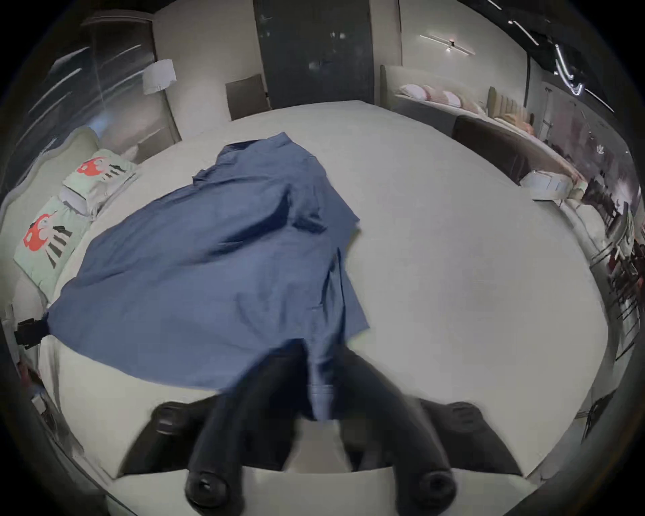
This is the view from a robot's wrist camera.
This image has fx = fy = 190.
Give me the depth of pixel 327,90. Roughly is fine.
188 centimetres
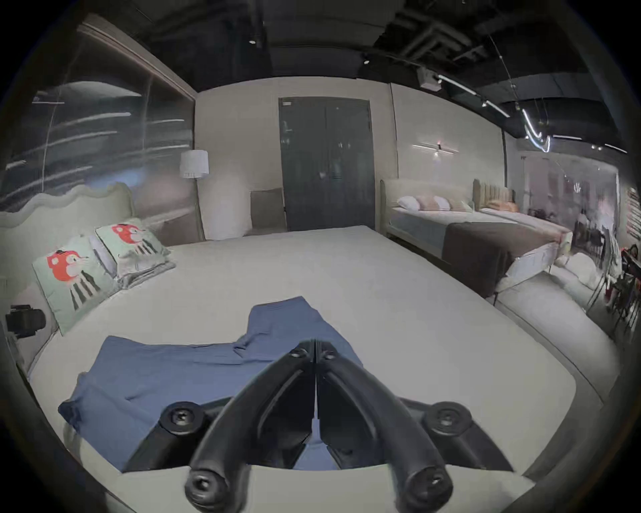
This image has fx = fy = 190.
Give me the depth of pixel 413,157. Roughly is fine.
270 centimetres
